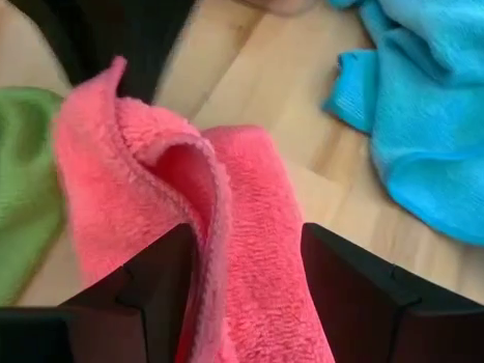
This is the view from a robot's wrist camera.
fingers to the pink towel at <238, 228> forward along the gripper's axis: 3.0 cm
